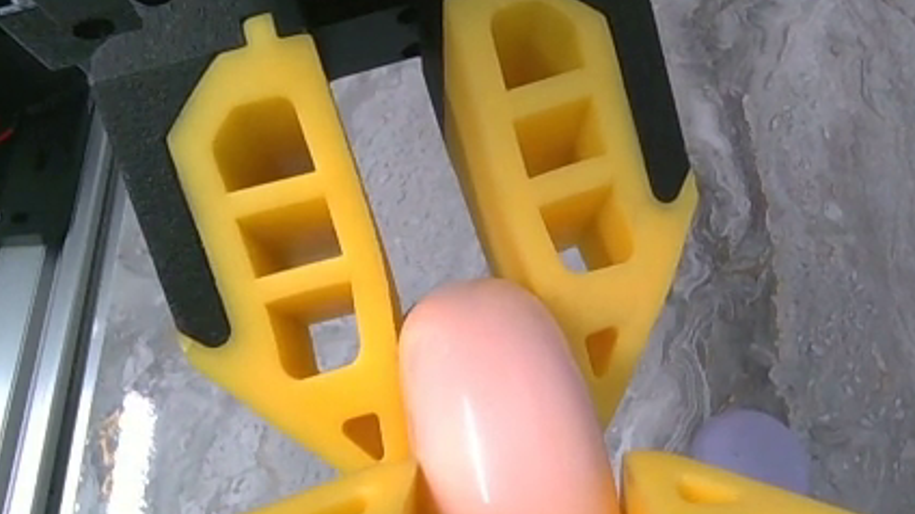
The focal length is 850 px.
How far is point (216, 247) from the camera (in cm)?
9.9
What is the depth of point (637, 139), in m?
0.109
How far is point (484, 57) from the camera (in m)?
0.105
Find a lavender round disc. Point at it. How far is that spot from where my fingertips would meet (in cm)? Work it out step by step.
Where the fingertips would meet: at (523, 495), depth ≈ 9.3 cm
Lavender round disc: at (749, 443), depth ≈ 35.1 cm
Forward = object depth − fingertip depth = 35.1 − 9.3 = 25.8 cm
Right of the fingertips ≈ 9.7 cm
Down from the fingertips ≈ 7.6 cm
Straight-line distance = √(forward² + right² + down²) = √(25.8² + 9.7² + 7.6²) = 28.6 cm
